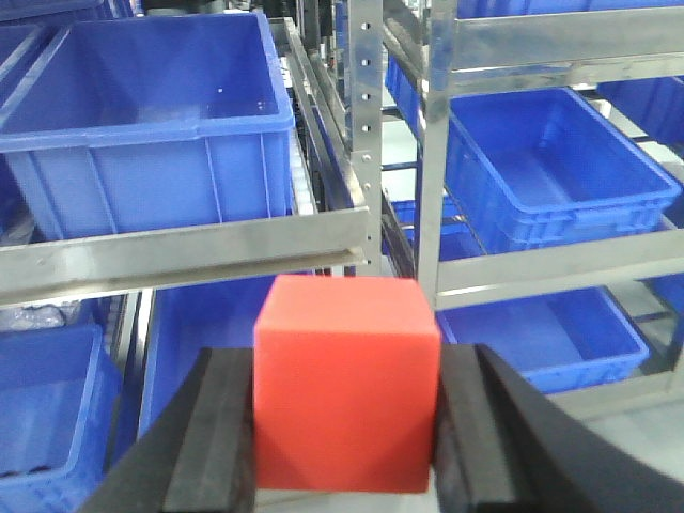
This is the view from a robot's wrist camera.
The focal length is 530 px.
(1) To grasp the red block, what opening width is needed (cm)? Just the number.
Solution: 3.5
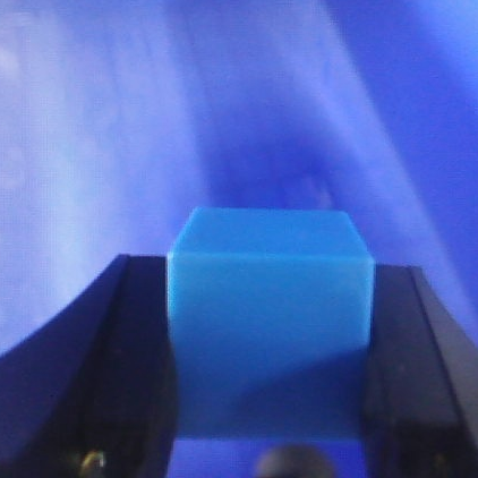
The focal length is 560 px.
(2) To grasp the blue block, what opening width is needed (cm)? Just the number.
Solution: 3.2
